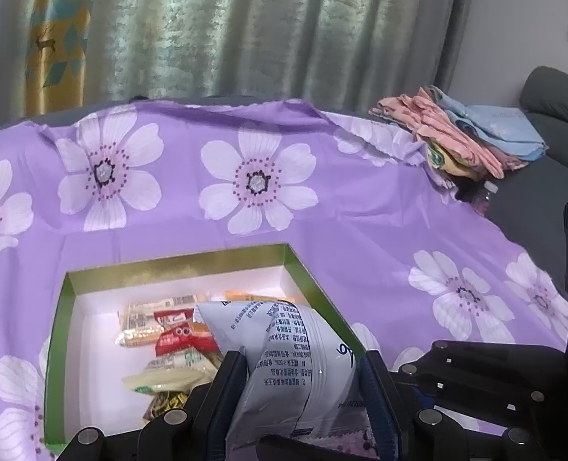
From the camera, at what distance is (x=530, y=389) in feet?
0.275

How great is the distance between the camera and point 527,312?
45.0 cm

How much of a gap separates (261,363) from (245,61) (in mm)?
1053

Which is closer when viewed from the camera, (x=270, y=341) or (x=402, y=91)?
(x=270, y=341)

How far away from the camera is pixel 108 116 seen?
47.7cm

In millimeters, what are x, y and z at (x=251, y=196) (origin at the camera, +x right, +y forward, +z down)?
(-63, 591, -66)

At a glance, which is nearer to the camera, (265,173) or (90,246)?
(90,246)

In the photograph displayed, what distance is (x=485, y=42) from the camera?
978mm

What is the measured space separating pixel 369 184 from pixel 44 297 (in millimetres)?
613

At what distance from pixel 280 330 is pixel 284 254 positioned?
276 millimetres

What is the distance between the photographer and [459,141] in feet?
2.200

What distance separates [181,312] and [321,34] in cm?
107.6

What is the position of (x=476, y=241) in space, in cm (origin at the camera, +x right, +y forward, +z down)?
(47.2, 65.4, 1.3)

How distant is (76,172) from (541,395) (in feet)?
2.034

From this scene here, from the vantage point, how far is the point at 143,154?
0.514 meters

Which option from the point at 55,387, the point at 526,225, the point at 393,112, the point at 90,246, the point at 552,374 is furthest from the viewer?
the point at 393,112

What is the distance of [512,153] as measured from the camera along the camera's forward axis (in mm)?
660

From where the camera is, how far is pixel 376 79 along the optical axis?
1.145 metres

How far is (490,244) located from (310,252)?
19.35 inches

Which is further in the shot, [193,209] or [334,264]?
[193,209]

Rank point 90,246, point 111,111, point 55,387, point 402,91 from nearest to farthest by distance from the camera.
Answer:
1. point 55,387
2. point 90,246
3. point 111,111
4. point 402,91

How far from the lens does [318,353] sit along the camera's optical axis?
102 mm

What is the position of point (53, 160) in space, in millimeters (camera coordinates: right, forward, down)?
(-414, 433, -144)
